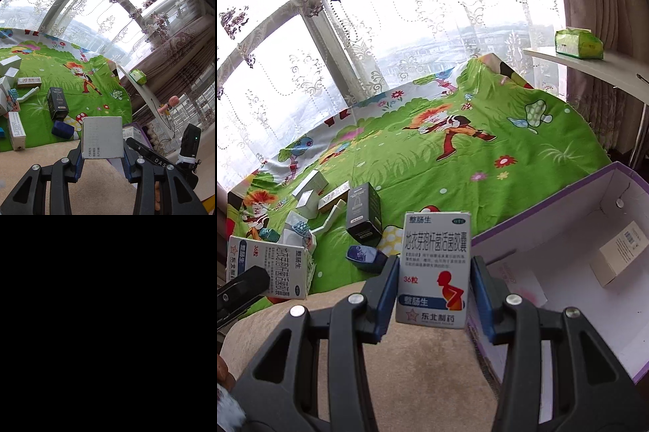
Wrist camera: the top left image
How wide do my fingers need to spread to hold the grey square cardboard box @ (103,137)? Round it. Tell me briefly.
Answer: That'd be about 4cm.
